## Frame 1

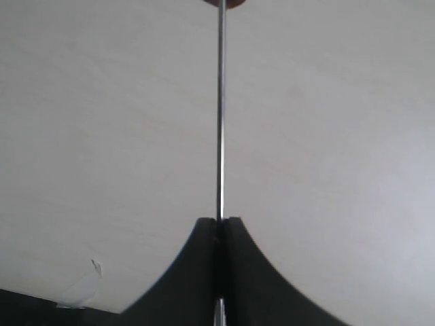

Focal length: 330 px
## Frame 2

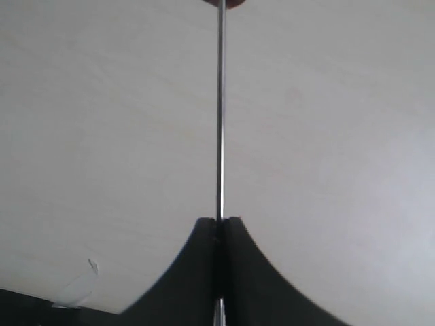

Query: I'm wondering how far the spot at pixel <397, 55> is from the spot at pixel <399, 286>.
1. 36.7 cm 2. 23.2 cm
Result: 2.
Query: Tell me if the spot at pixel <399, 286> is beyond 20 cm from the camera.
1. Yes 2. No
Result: 1.
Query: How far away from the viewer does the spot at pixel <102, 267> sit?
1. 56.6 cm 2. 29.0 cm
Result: 2.
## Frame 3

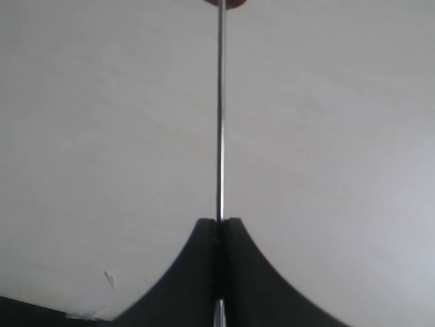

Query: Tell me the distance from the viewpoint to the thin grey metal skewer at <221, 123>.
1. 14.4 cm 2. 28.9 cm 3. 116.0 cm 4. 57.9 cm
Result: 2.
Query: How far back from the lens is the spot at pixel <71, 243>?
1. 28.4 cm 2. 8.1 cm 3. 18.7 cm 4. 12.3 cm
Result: 1.
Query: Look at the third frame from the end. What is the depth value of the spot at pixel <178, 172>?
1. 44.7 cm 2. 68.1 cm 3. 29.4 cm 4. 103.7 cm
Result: 3.
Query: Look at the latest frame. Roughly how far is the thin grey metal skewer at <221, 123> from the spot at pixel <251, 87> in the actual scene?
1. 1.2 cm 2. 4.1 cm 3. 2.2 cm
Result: 2.
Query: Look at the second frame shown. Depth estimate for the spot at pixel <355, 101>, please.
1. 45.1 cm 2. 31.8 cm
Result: 2.
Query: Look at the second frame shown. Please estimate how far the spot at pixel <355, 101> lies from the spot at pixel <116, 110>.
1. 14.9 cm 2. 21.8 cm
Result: 2.
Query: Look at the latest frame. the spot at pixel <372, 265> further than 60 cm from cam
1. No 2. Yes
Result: 1.
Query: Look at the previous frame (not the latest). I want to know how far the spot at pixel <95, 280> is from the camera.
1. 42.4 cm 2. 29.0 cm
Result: 2.
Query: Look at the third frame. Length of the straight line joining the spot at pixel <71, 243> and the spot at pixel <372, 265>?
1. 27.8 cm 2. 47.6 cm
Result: 1.
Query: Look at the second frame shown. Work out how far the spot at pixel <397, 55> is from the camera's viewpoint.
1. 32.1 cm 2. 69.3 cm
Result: 1.
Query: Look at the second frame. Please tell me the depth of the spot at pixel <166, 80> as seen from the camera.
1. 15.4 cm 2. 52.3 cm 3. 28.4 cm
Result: 3.
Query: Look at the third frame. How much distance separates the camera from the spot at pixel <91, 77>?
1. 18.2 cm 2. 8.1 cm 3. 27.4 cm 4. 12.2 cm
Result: 3.
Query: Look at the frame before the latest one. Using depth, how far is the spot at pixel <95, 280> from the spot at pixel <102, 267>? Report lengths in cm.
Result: 1.2 cm
